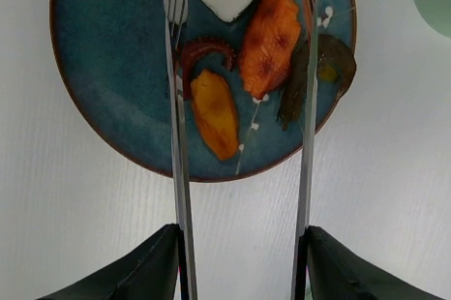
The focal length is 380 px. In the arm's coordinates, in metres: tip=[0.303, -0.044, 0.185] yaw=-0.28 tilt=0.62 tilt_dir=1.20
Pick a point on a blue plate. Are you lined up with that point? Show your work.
Blue plate: pixel (107, 16)
Spot straight below the gripper: (236, 165)
Offset right in the picture ~ -0.093 m
Offset up in the picture ~ 0.109 m
Picture right, in the arm's axes = (cos(yaw), sin(yaw)) = (cos(-0.28), sin(-0.28)) = (0.961, -0.276)
Picture up, in the arm's axes = (-sin(yaw), cos(yaw)) = (0.276, 0.961)
Move = offset right * picture right + offset up * picture up = -0.093 * (0.961, -0.276) + 0.109 * (0.276, 0.961) = (-0.059, 0.130) m
Target = tip + move = (0.303, -0.044) + (-0.059, 0.130) = (0.244, 0.086) m
Distance to move = sqrt((-0.059)**2 + 0.130**2) = 0.143 m
Lined up (within 0.02 m)? 0.143 >= 0.02, so no
